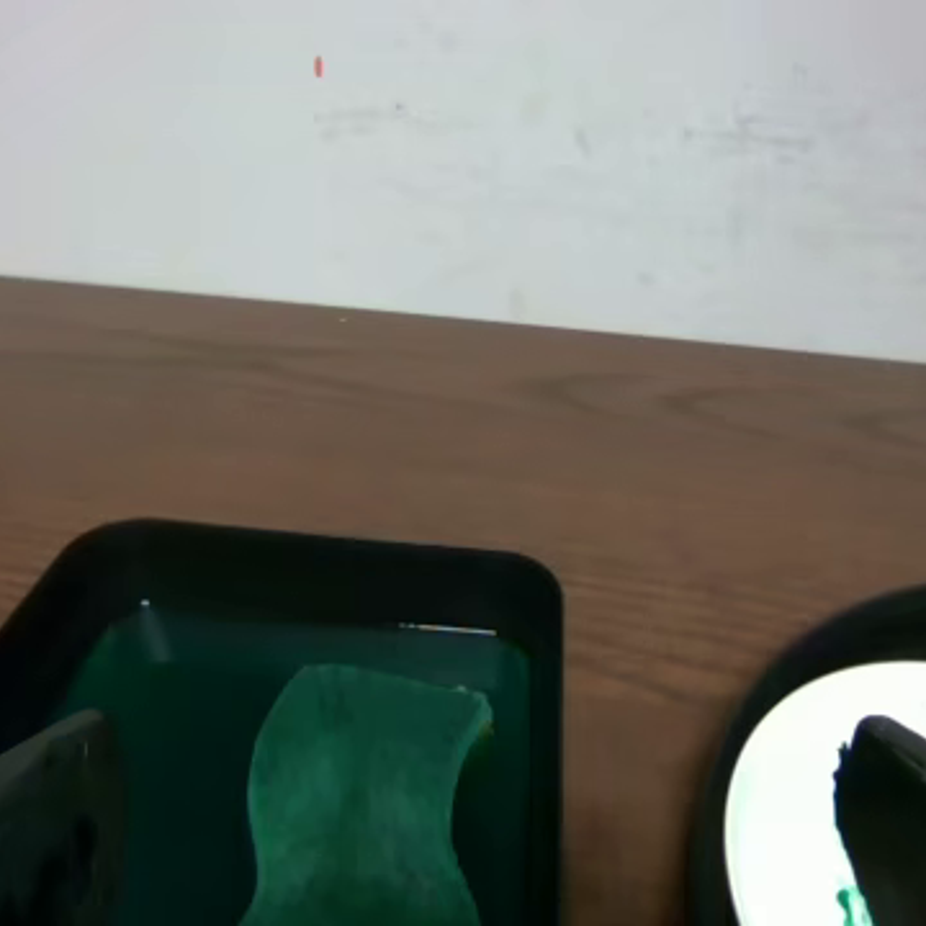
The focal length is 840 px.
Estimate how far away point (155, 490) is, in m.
0.421
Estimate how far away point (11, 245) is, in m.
0.633
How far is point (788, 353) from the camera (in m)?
0.595
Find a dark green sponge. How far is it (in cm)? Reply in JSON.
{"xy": [366, 736], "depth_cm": 25.9}
